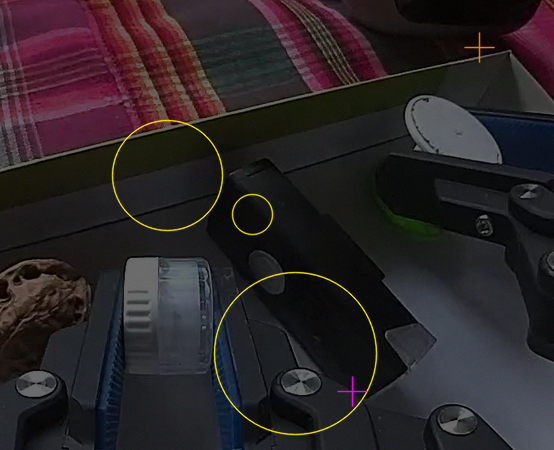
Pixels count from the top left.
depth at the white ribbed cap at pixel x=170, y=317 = 10 centimetres.
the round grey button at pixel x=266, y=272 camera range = 13 centimetres.
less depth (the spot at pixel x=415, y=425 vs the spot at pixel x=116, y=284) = The spot at pixel x=415, y=425.
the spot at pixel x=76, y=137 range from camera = 16 centimetres.
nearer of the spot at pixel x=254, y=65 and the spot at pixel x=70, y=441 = The spot at pixel x=70, y=441.
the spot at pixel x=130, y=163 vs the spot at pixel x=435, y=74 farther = The spot at pixel x=435, y=74.
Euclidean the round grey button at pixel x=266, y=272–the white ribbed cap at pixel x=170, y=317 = 4 centimetres.
